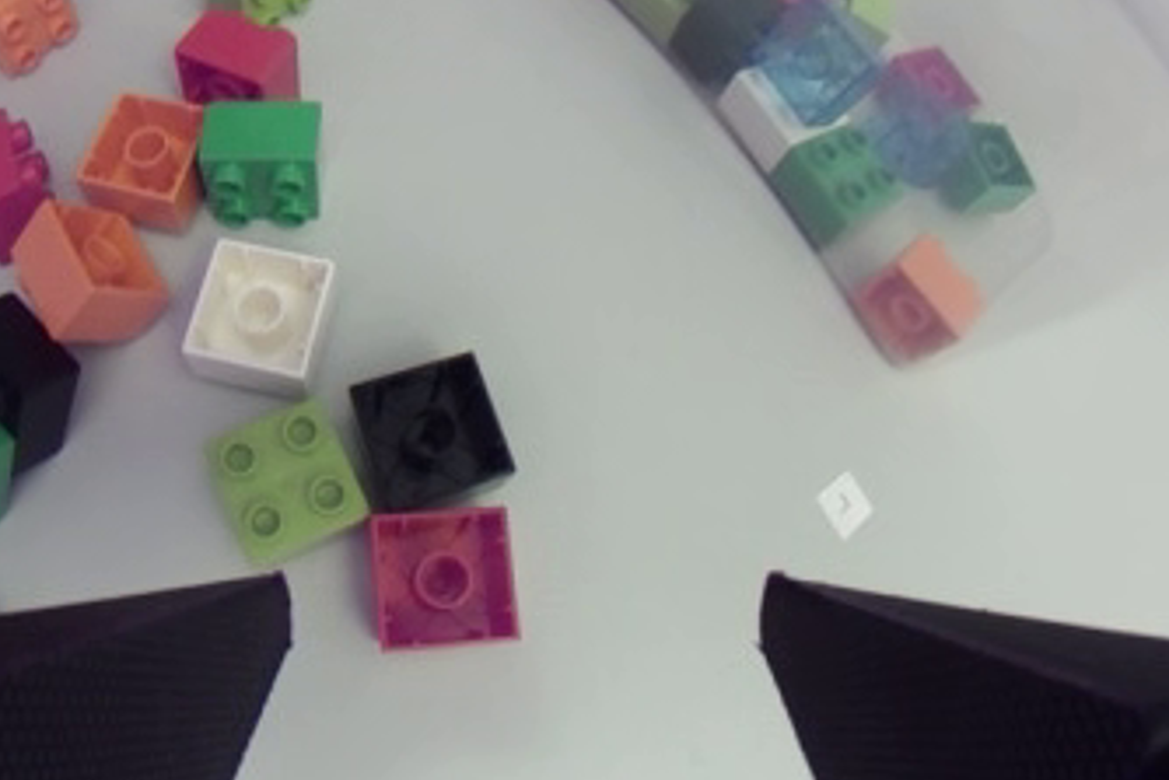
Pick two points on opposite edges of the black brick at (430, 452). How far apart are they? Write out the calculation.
Physical size ≈ 3.4 cm
Endpoints: (405, 368), (445, 502)
Size in the image = √((445 − 405)² + (502 − 368)²) = 140 px
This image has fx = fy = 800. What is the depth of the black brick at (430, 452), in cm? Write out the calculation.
Distance = focal length × physical size / size in the image = 800 × 3.4 / 140 = 19.4 cm
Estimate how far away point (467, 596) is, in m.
0.176
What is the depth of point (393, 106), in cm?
23.7
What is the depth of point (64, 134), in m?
0.211
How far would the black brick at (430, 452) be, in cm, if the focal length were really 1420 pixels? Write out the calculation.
Distance = focal length × physical size / size in the image = 1420 × 3.4 / 140 = 34.5 cm
